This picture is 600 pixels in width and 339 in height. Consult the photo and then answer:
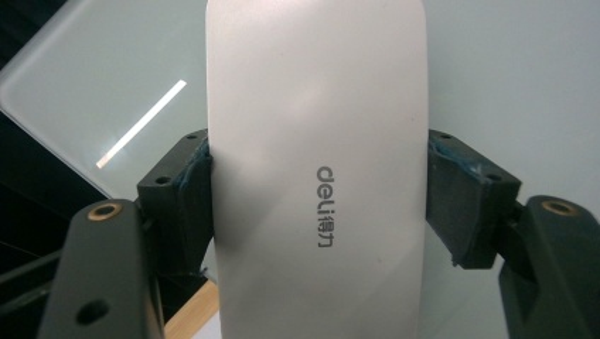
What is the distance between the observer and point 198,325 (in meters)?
0.41

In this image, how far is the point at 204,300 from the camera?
1.479ft
